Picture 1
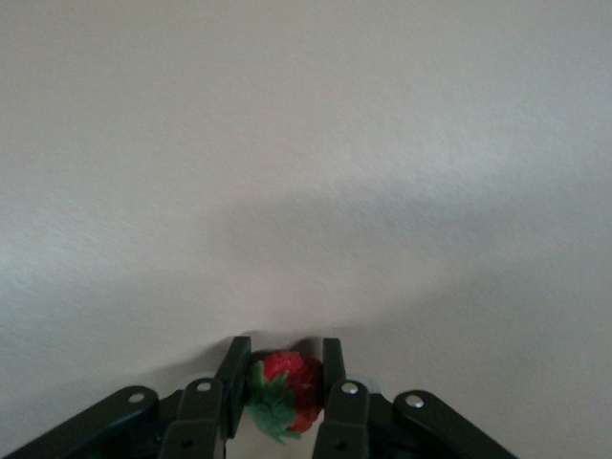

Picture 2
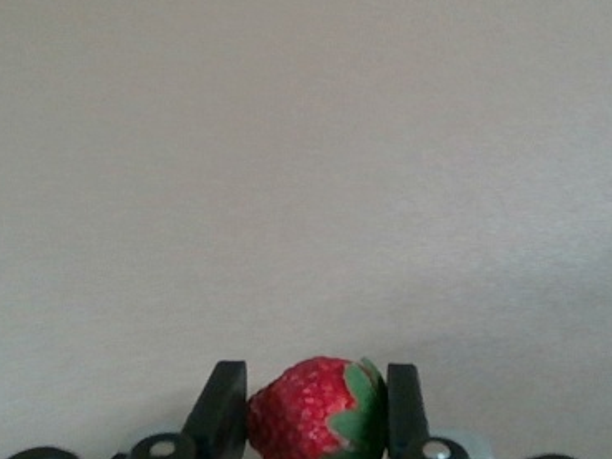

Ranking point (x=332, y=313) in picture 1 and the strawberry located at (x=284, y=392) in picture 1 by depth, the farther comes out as point (x=332, y=313) in picture 1.
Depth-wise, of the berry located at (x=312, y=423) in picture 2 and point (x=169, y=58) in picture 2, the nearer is the berry located at (x=312, y=423) in picture 2.
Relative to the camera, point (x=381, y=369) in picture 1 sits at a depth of 16.9 centimeters.
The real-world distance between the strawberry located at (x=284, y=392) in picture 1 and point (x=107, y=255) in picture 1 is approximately 9.0 centimeters.
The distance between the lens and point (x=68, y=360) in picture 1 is 14.7 centimeters.
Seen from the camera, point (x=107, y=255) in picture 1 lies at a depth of 15.1 centimeters.
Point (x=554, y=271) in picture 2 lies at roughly 22.3 centimeters from the camera.
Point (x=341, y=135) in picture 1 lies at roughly 17.0 centimeters from the camera.
